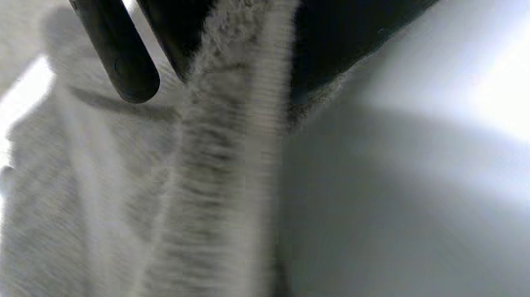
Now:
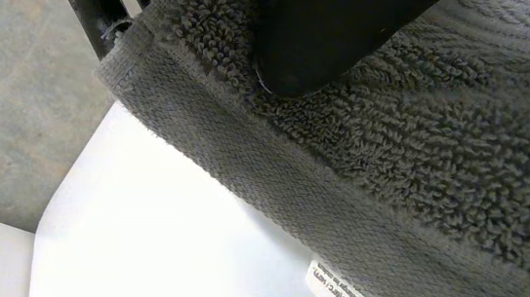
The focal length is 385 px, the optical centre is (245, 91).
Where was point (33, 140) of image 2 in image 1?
out of view
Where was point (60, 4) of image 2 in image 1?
out of view
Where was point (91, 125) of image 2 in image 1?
out of view
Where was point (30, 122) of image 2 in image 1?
out of view
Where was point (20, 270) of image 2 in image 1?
out of view
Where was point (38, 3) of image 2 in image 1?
out of view
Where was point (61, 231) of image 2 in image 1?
out of view
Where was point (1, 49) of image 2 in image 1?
out of view
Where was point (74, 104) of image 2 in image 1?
out of view
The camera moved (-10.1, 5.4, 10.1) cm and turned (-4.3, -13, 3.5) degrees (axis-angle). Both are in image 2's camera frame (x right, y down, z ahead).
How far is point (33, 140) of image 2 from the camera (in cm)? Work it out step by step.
In image 1: out of view, so can't triangulate
Depth by eye ~ 48.8 cm
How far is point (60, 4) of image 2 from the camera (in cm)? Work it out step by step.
In image 1: out of view, so can't triangulate
Depth by eye ~ 46.7 cm
